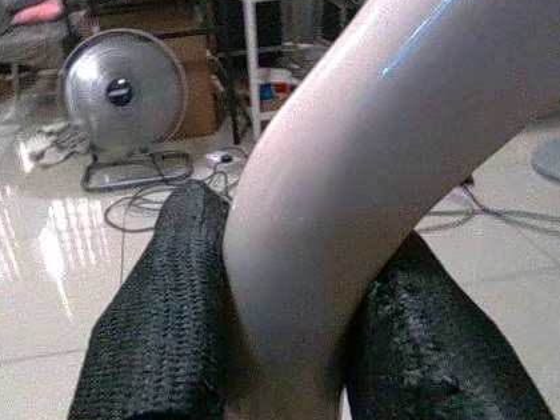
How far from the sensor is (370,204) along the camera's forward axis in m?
0.067

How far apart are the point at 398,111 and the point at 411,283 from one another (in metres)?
0.022

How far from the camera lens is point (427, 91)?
6.3 centimetres

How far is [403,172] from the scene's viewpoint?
66 millimetres

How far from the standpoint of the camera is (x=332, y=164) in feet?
0.216

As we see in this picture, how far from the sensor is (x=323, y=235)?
0.068m

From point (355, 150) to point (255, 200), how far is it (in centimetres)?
1.5

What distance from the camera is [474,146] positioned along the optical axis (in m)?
0.067

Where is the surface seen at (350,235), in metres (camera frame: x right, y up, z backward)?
(0.008, -0.003, -0.068)

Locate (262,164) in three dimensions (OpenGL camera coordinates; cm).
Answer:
(-0.3, 0.6, -7.3)

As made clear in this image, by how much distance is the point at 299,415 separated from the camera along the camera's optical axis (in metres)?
0.081

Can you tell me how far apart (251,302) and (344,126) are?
0.087ft

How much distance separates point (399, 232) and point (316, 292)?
13 mm

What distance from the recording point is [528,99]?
0.066 meters

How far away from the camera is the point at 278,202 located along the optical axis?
69mm

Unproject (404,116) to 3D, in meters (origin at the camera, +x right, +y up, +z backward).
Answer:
(0.014, 0.011, -0.064)

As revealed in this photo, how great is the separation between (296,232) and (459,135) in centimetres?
2.3
